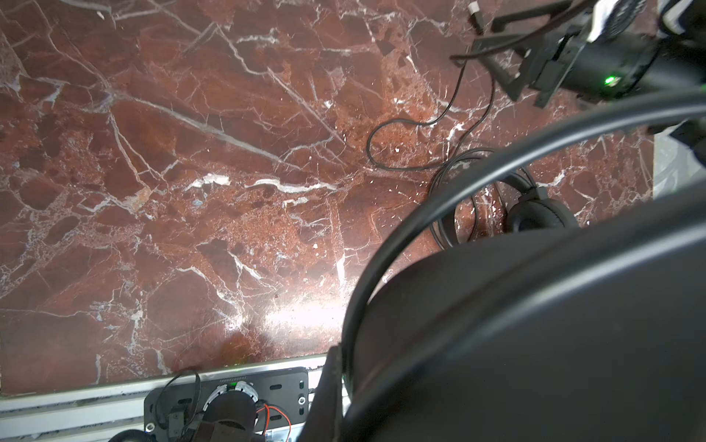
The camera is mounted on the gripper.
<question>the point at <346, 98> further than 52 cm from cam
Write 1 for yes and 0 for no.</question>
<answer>0</answer>
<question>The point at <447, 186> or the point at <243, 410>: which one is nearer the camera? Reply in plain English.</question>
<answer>Comparing how far the point at <447, 186> and the point at <243, 410> are from the camera, the nearer is the point at <447, 186>.</answer>
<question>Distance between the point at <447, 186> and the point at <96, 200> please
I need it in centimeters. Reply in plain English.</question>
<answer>The distance of the point at <447, 186> from the point at <96, 200> is about 41 cm.</answer>
